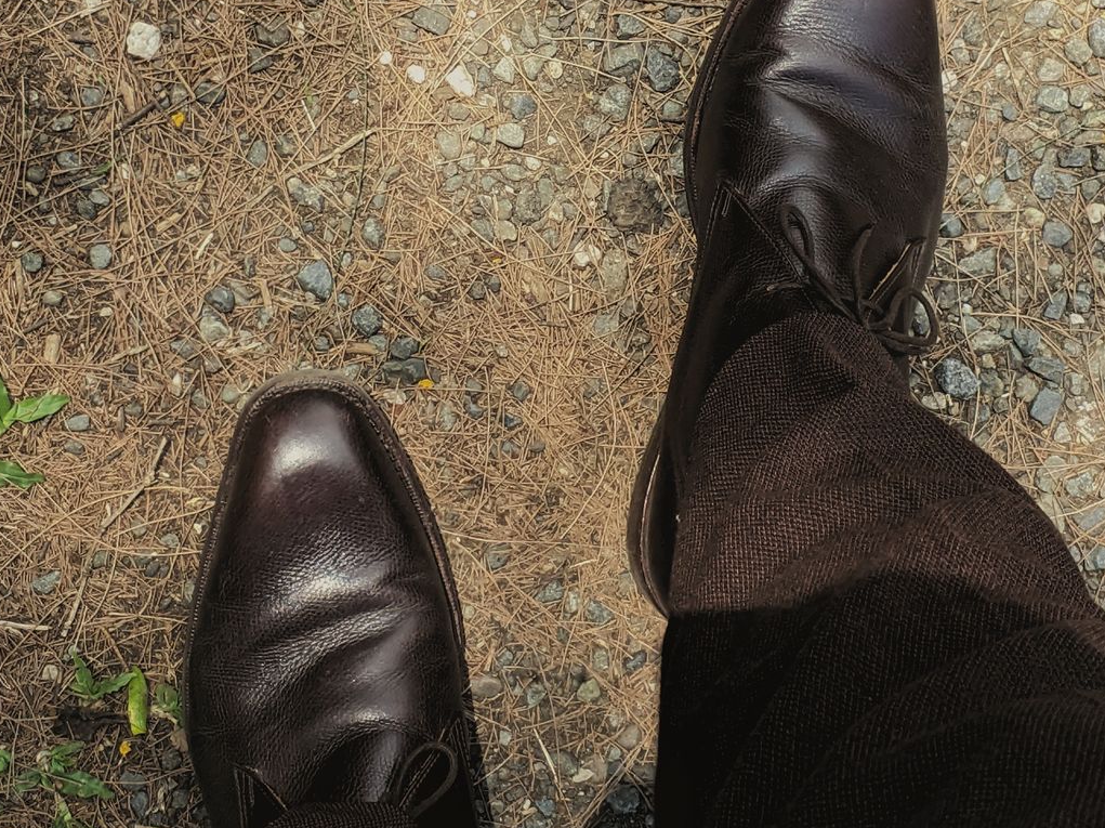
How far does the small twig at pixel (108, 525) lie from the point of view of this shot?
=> Estimated at 52.5 cm.
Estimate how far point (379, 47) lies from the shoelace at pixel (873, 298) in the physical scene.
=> My estimate is 20.8 cm.
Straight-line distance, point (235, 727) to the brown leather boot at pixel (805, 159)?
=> Roughly 30.0 cm in a straight line.
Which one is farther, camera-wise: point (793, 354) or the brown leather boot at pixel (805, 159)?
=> The brown leather boot at pixel (805, 159), by depth.
